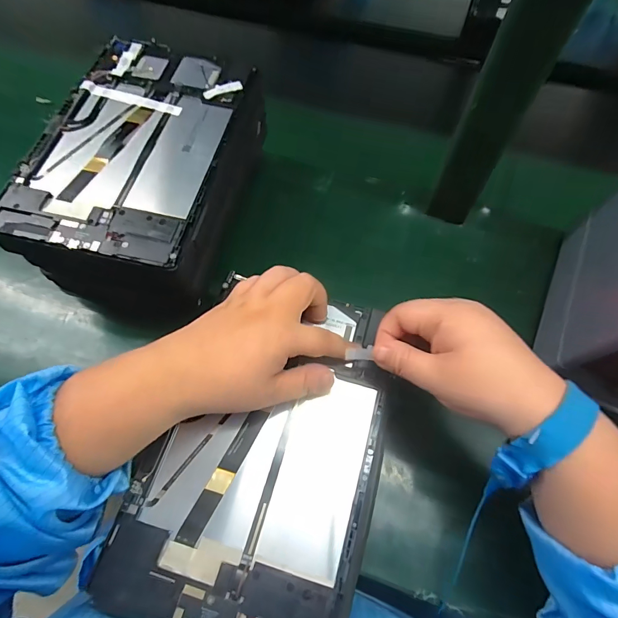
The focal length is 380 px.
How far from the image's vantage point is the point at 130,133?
323 millimetres

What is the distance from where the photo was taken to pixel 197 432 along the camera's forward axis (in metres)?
0.254

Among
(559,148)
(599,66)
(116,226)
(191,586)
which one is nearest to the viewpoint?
(191,586)

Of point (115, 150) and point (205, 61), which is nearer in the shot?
point (115, 150)

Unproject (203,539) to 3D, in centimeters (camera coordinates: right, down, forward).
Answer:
(-6.6, 14.5, 22.2)

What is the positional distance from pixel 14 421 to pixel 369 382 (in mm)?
215

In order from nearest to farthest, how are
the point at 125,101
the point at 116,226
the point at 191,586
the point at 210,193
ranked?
1. the point at 191,586
2. the point at 116,226
3. the point at 210,193
4. the point at 125,101

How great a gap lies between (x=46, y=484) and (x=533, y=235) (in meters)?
0.468

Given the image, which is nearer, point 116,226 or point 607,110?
point 116,226

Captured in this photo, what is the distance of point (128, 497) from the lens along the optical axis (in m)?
0.228

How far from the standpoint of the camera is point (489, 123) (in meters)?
0.317

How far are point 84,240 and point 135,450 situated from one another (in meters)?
0.152

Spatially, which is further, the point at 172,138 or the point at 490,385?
the point at 172,138

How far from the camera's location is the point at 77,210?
284mm

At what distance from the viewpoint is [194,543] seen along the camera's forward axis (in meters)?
0.221

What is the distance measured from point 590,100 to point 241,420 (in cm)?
130.8

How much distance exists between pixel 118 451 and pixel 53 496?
0.143ft

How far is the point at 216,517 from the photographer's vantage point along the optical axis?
0.228 meters

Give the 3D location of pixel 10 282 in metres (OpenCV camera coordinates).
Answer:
(-0.298, -0.024, 0.372)

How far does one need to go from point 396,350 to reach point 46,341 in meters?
0.317

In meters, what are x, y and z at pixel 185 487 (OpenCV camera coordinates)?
(-0.082, 0.119, 0.236)

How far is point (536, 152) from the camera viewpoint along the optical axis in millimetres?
1192

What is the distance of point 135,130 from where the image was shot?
1.068 feet
